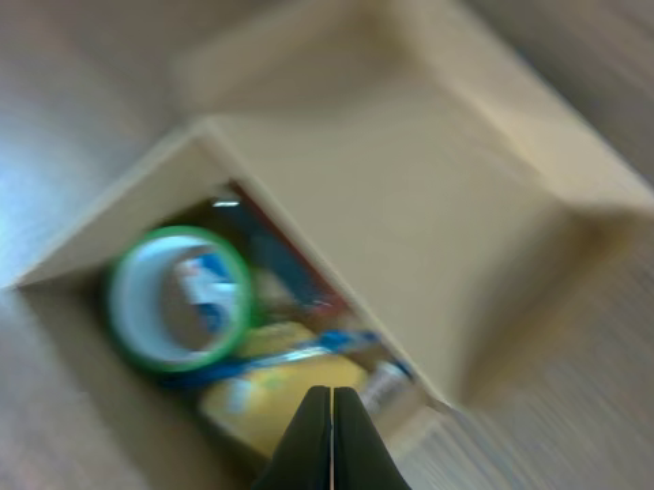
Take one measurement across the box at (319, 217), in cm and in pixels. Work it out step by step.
Actual size ≈ 21.5 cm
Endpoints: (200, 48), (453, 406)
Size in pixels = √((453 − 200)² + (406 − 48)²) = 438 px
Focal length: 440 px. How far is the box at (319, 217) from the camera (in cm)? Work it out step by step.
Distance = focal length × actual size ÷ size in pixels = 440 × 21.5 ÷ 438 = 21.6 cm
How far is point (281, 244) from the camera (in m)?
0.28
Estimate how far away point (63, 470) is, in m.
0.32
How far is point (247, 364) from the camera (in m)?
0.29
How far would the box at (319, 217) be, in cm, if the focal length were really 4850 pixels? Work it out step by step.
Distance = focal length × actual size ÷ size in pixels = 4850 × 21.5 ÷ 438 = 238.1 cm
